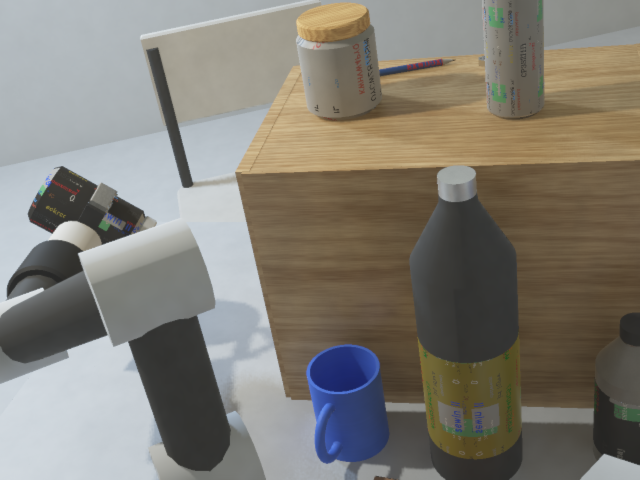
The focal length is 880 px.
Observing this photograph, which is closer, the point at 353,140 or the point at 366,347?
the point at 353,140

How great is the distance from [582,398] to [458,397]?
185mm

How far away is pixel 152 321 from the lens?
0.569m

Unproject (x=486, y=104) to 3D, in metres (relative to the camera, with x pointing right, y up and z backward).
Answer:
(0.161, 0.131, -0.850)

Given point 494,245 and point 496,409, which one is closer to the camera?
point 494,245

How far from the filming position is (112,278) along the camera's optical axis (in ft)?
1.815

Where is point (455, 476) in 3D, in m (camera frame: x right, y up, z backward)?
(0.126, -0.220, -0.816)

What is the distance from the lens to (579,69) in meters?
0.886

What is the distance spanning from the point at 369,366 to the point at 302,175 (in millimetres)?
212

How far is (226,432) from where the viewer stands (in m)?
0.647

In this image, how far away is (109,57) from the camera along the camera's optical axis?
3.417m

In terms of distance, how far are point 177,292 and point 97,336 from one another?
0.108 meters

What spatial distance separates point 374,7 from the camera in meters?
3.527

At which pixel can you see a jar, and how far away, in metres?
(338,61), 0.829 metres

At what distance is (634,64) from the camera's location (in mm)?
877

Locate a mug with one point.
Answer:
(351, 410)

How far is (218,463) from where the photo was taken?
25.38 inches

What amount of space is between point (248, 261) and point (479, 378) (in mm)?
519
